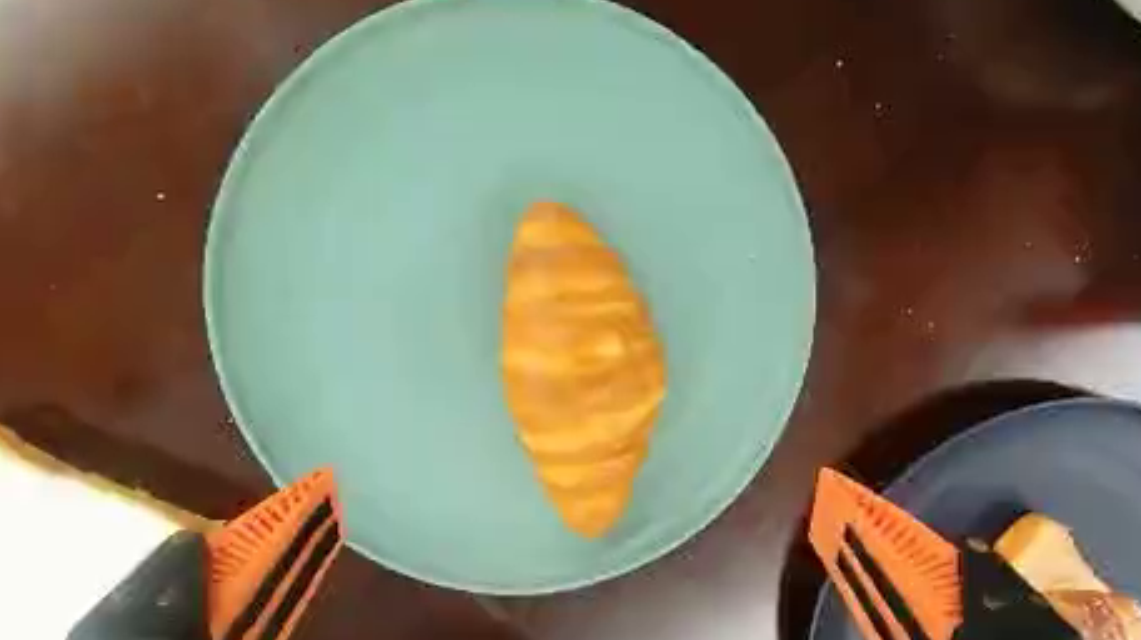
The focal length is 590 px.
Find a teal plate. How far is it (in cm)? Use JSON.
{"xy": [356, 168], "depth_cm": 24.2}
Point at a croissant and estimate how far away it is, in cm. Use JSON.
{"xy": [584, 371], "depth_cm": 23.0}
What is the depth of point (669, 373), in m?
0.266
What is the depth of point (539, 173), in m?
0.250
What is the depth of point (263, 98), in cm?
24.4
